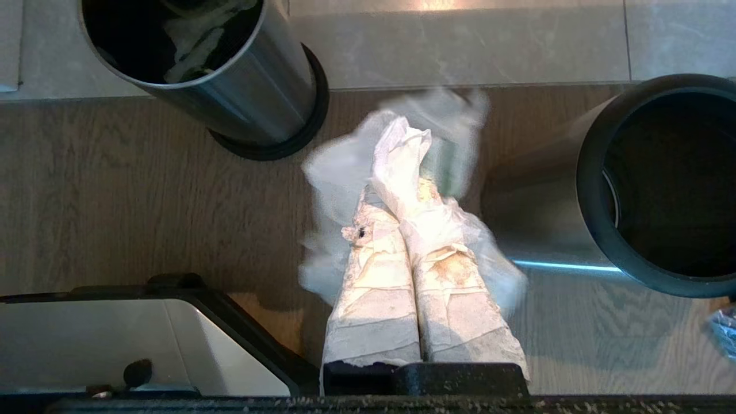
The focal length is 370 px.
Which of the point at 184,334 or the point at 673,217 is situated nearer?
the point at 184,334

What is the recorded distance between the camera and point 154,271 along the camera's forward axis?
667 mm

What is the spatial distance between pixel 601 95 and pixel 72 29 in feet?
3.263

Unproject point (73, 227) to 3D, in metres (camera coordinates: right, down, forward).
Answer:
(-0.543, 0.033, 0.678)

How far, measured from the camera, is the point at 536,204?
0.450 m

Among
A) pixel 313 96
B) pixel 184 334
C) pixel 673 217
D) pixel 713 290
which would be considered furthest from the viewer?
pixel 313 96

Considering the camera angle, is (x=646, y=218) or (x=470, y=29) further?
(x=470, y=29)

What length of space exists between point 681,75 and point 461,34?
409 mm

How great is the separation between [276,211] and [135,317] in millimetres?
301

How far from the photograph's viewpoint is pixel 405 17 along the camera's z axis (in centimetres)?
68.5

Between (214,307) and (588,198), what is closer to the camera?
(588,198)

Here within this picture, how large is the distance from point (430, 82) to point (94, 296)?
59.0 centimetres

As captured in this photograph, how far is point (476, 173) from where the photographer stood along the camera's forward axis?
660mm

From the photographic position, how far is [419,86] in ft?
2.211

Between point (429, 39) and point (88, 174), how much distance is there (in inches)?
26.59

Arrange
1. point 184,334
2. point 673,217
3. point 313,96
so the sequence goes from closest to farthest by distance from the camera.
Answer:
point 184,334
point 673,217
point 313,96

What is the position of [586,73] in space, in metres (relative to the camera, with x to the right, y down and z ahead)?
(0.392, -0.246, 0.665)

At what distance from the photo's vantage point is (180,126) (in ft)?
2.240

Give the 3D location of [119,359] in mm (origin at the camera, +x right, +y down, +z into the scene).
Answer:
(-271, 162, 401)

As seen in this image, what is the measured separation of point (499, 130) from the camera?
66.3 centimetres

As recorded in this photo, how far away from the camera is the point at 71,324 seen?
1.314 ft

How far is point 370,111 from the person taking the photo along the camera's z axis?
2.212 feet

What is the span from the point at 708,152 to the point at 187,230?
0.756 m
